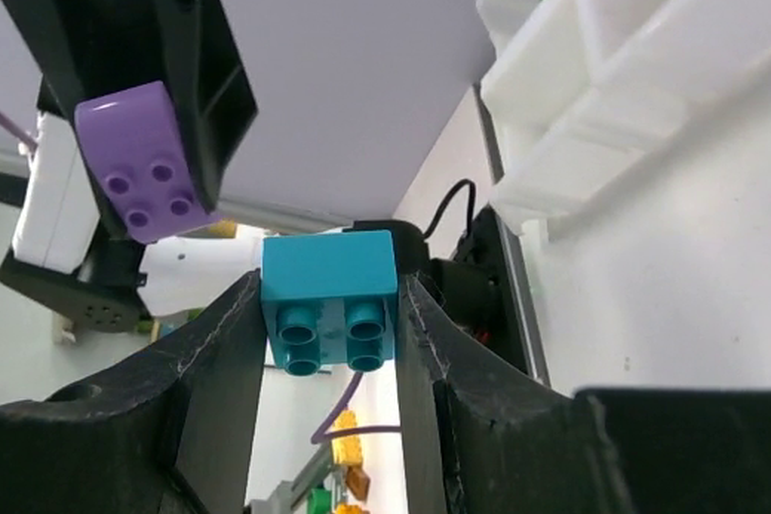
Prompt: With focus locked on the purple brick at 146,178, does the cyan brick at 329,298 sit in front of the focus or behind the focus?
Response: in front of the focus

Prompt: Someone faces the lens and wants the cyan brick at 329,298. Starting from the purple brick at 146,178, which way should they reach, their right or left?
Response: left

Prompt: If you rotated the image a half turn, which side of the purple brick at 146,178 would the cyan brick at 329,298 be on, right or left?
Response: left

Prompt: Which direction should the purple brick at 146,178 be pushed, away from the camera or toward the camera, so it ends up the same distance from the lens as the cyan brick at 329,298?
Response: toward the camera

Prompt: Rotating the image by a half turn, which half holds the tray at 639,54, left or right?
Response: left

